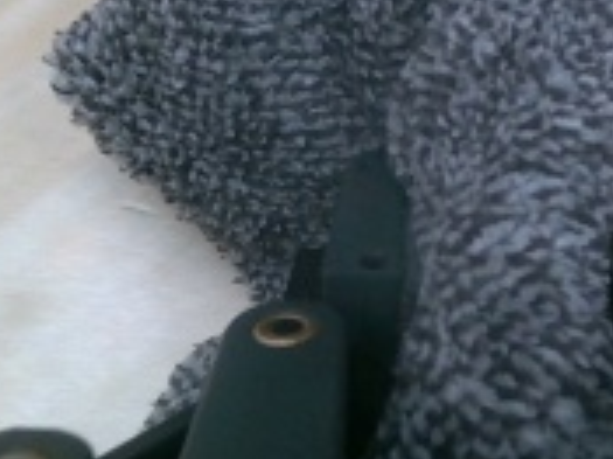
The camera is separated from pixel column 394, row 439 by 0.070 m.
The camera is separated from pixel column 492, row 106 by 0.077 m.
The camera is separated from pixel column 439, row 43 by 0.081 m.
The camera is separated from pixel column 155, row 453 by 0.072 m.
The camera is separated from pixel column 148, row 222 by 0.129 m.
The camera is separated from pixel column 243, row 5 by 0.087 m.
